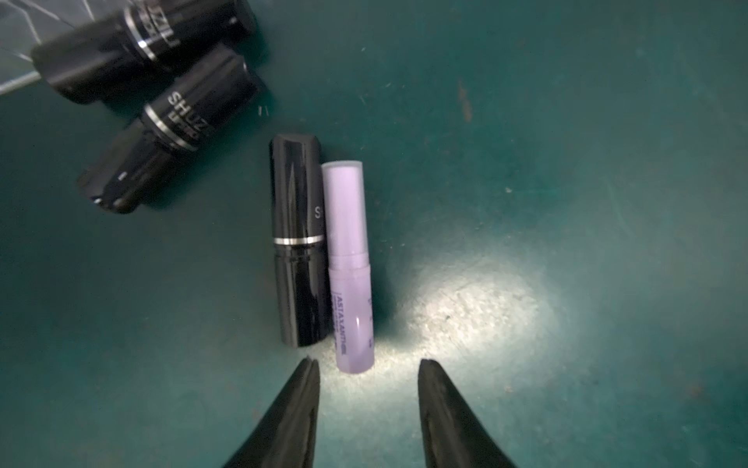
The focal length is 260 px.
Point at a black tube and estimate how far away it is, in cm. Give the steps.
Location: (302, 280)
Edges: (293, 134), (306, 345)
Span in pixels = sqrt((306 - 293)^2 + (345 - 134)^2) = 211 px
Actual span: about 7.8 cm
Depth = focal length * actual span / span in pixels = 260 * 7.8 / 211 = 9.6 cm
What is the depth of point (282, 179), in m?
0.099
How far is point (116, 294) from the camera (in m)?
0.118
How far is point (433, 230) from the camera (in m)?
0.119
